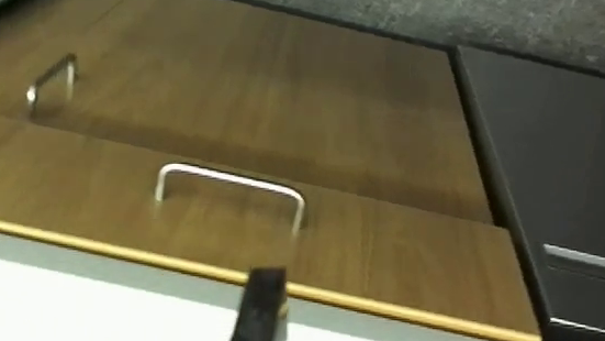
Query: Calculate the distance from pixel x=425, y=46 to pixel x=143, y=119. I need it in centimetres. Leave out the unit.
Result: 60.4
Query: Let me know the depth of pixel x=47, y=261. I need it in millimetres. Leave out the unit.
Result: 501
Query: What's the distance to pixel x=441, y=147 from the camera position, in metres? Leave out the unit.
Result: 0.812
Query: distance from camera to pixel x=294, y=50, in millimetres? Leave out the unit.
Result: 991
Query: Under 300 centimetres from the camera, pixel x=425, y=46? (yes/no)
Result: Yes
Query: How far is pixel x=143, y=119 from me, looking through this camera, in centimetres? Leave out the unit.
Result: 73.9
